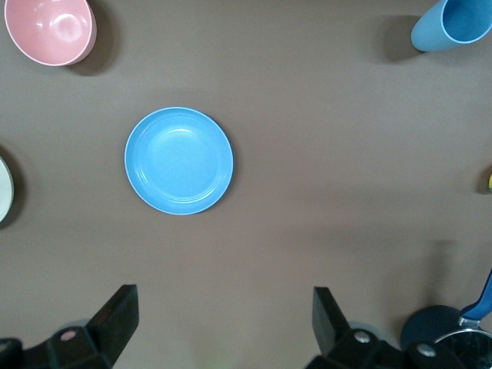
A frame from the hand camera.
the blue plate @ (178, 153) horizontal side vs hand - left
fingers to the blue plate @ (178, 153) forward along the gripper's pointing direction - 40 centimeters
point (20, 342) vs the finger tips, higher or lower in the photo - lower
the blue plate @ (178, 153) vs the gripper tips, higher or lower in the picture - higher
